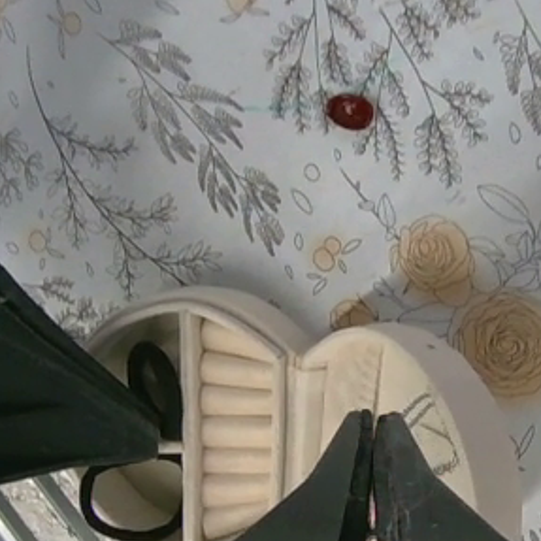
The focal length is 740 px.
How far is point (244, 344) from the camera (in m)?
0.262
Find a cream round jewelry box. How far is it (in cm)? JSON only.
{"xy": [270, 391], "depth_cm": 26.8}
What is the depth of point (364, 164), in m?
0.267
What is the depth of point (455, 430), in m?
0.199
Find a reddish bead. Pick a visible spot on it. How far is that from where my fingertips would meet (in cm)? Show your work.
Where the fingertips would meet: pixel (376, 425), depth ≈ 14.9 cm
Reddish bead: pixel (349, 112), depth ≈ 25.9 cm
Ahead = object depth - fingertip depth = 25.9 - 14.9 = 11.0 cm
Right of the fingertips ≈ -1.0 cm
Down from the fingertips ≈ -9.6 cm
Total distance = √(ahead² + right² + down²) = √(11.0² + (-1.0)² + (-9.6)²) = 14.6 cm
